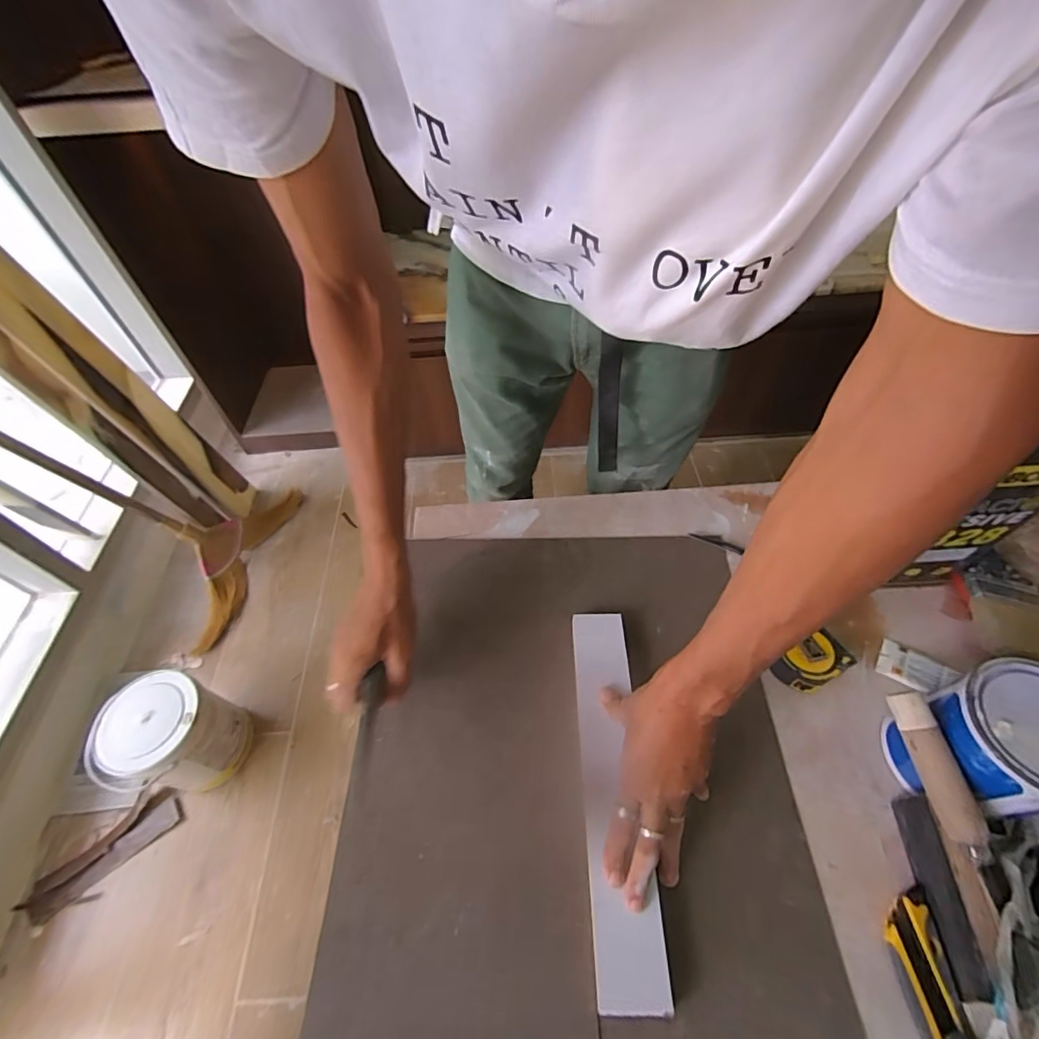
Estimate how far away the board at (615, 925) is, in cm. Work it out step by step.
Opposite edges: (600, 612), (637, 1018)
Real size ~ 37.2 cm
Size in pixels = sqrt((637 - 600)**2 + (1018 - 612)**2) = 408 px
Focal length ~ 490 px
Depth = focal length * real size / size in pixels = 490 * 37.2 / 408 = 44.7 cm
